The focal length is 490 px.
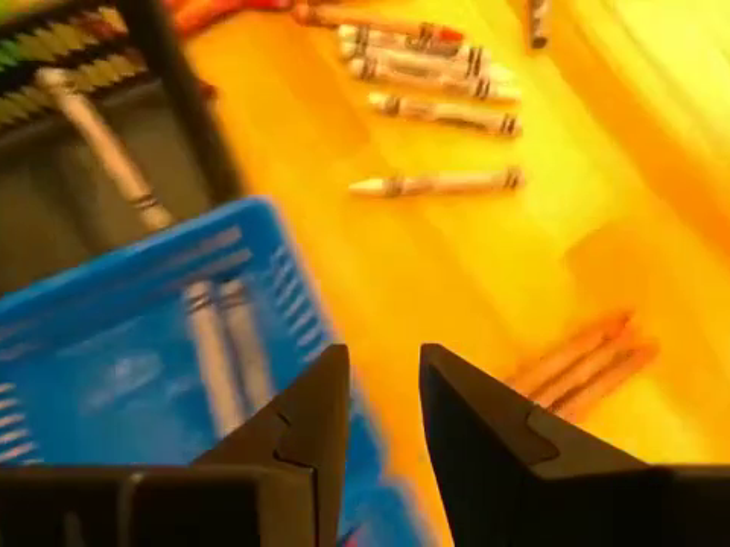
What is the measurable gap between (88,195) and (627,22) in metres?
0.306

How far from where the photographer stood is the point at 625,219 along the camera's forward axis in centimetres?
26.1

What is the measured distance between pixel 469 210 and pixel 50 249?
20.4cm

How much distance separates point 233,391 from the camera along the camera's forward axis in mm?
216

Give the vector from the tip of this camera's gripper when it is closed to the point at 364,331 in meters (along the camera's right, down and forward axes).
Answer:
(-0.006, 0.009, 0.126)

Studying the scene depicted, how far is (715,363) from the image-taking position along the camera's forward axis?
0.251 m

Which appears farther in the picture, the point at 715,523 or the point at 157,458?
the point at 157,458

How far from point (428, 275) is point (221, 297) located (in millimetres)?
99

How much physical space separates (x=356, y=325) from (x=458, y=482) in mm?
154

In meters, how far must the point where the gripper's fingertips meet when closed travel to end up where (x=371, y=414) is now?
0.128

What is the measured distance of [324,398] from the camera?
7.6 centimetres

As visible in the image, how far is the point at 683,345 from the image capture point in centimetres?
25.1

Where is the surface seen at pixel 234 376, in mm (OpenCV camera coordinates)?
(-59, 46, 221)

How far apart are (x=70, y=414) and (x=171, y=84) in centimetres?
16.3

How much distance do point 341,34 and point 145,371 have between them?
19.5 centimetres

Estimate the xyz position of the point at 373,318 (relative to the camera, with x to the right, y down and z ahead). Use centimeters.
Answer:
(0.4, 2.2, 23.7)

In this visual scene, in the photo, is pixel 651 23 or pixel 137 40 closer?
pixel 137 40

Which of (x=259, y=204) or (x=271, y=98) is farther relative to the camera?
(x=271, y=98)

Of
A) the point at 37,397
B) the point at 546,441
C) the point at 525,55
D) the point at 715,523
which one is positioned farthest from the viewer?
the point at 525,55

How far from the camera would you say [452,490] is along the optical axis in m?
0.086

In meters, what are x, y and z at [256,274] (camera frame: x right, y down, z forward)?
(-0.051, 0.000, 0.228)

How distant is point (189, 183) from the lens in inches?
9.40

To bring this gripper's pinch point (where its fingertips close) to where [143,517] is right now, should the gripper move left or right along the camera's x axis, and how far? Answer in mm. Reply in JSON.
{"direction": "left", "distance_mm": 22}

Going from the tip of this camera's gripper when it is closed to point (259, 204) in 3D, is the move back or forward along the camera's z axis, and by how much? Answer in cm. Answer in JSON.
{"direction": "forward", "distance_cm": 7.3}

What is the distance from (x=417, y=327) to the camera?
0.239m

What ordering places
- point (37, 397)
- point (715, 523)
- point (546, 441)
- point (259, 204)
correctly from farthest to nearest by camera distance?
point (37, 397), point (259, 204), point (546, 441), point (715, 523)

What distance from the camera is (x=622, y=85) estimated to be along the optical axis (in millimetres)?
276
